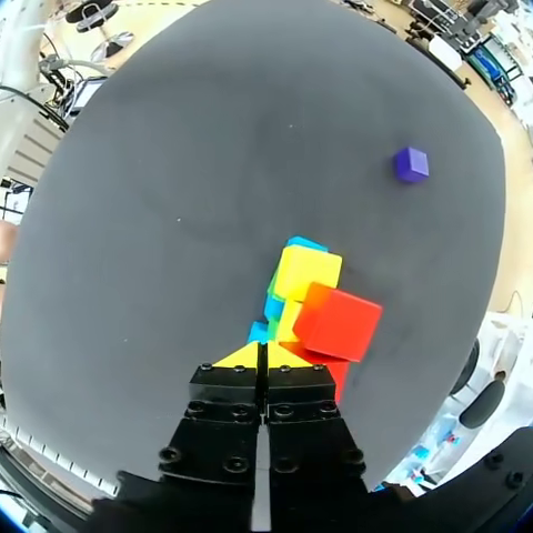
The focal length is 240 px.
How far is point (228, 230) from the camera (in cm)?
20.8
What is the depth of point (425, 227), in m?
0.234
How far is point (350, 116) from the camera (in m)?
0.227
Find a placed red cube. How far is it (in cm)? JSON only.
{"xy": [337, 366], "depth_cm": 9.8}
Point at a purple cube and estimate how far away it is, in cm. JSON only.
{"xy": [411, 161], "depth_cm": 21.1}
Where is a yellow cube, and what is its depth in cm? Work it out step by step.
Pixel: (304, 267)
Opposite edges: (302, 300), (313, 249)
Apparent span = √((313 - 302)² + (300 - 249)²) = 52 px
Real span ≈ 2.9 cm
Distance = focal length × real span / apparent span = 240 × 2.9 / 52 = 13.4 cm
